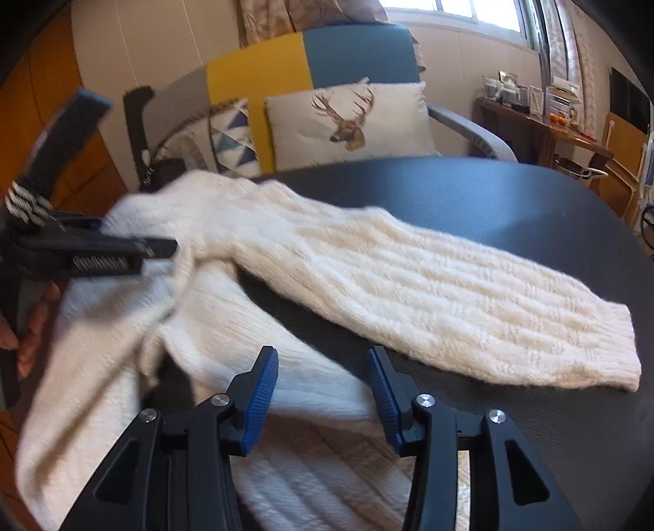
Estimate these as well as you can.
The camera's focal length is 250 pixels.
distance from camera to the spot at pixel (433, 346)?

13.2 cm

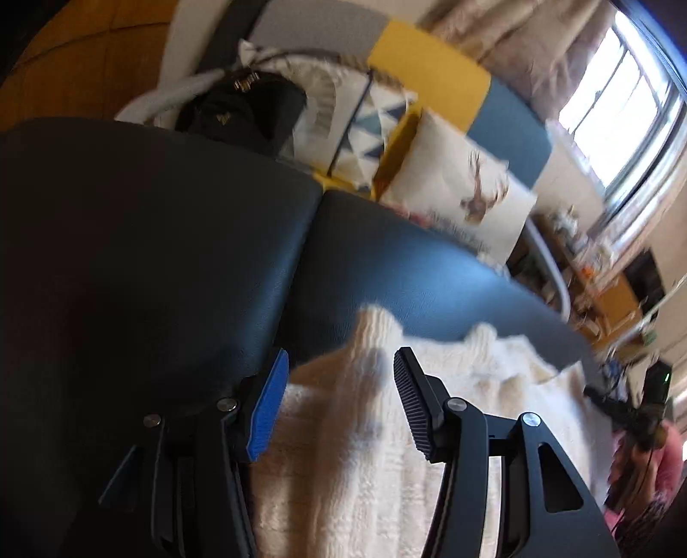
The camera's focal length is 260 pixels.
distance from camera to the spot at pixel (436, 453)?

6.3 cm

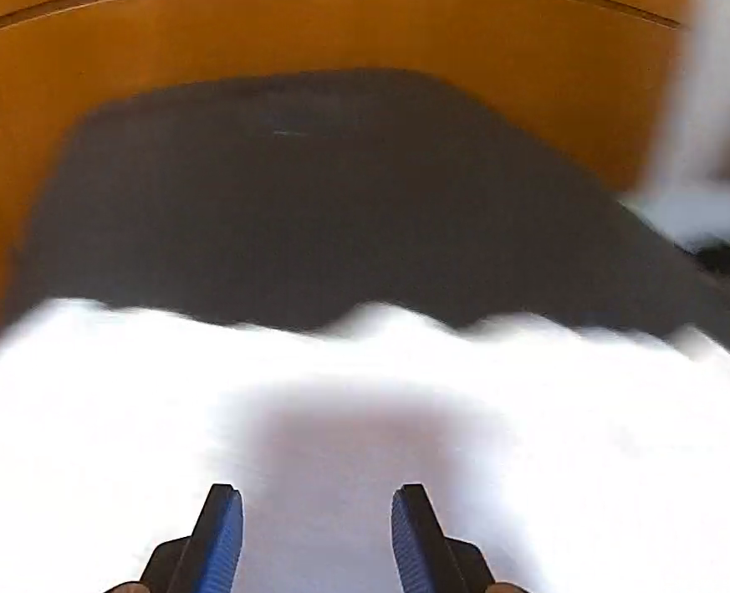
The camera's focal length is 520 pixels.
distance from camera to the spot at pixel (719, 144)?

103.8 cm

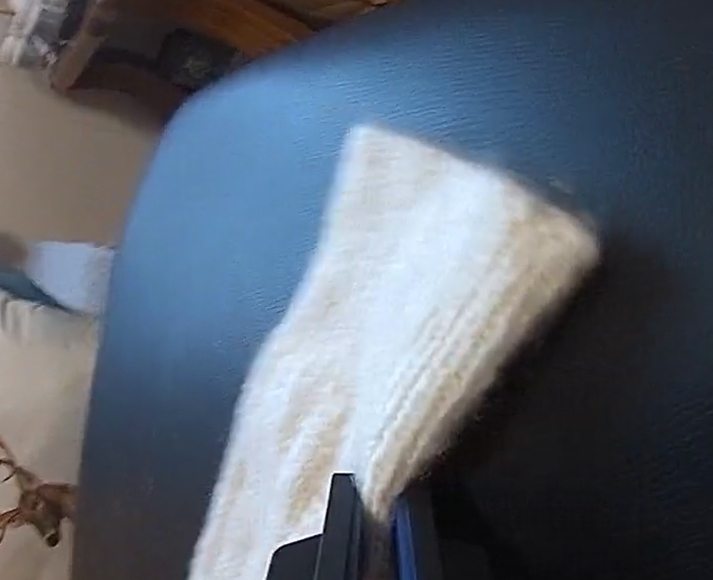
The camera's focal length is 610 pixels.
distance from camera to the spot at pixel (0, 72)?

103.6 cm

